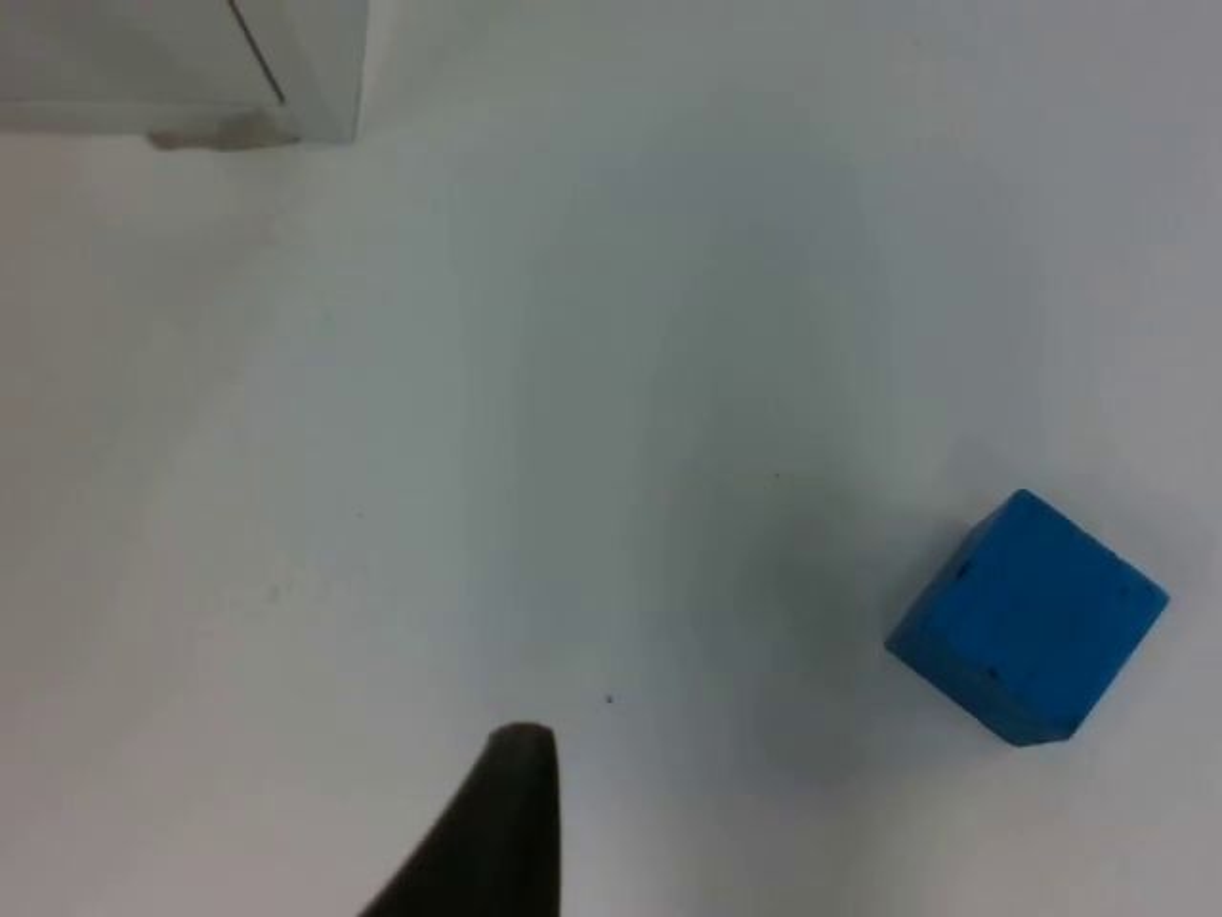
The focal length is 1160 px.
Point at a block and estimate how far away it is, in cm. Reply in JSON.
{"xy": [1026, 614], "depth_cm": 31.0}
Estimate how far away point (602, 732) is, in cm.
35.6
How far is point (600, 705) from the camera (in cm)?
35.8
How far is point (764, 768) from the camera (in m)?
0.352
